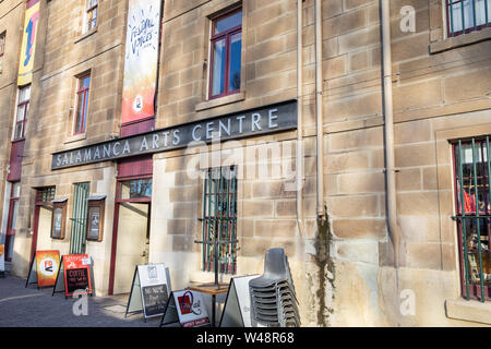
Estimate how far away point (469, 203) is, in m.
5.023
